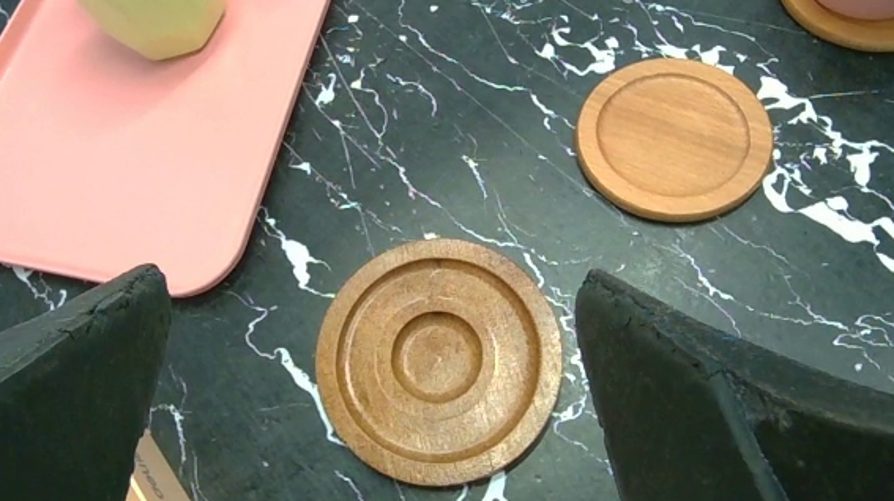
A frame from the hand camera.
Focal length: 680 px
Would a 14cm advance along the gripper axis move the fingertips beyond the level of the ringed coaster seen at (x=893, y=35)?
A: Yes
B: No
B
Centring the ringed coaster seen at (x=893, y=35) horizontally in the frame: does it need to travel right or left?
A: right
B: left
B
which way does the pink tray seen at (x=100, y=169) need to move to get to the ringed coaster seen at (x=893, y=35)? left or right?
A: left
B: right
B
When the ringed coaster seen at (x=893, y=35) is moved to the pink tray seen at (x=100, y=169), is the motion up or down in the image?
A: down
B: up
A
